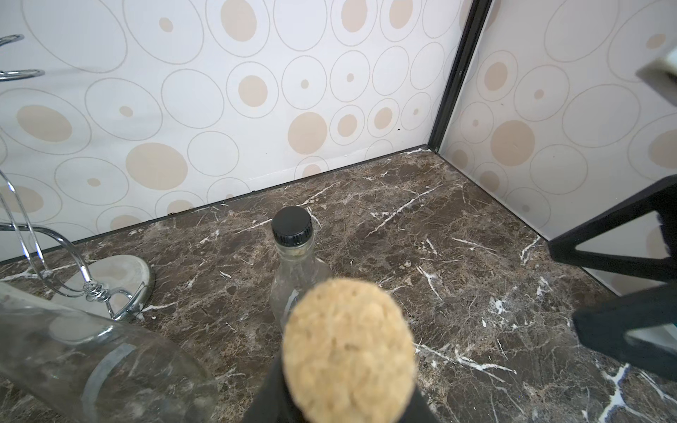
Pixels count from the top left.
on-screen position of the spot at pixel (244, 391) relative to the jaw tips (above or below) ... below
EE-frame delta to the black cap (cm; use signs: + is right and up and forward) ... [-3.0, 0.4, 8.2]
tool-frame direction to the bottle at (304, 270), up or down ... down
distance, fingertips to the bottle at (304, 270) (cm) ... 10.1
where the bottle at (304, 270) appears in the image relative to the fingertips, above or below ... above
